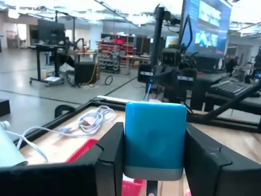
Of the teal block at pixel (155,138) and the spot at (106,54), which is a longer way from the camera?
That would be the spot at (106,54).

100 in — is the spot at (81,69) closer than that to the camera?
no

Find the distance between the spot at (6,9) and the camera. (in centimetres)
Close to 501.1 cm.

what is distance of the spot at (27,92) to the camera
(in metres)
It's roughly 3.609 m from the lens.

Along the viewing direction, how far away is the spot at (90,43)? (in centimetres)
It's 529.3 cm away.

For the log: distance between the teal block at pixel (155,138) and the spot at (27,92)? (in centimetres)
About 408.6 cm apart.

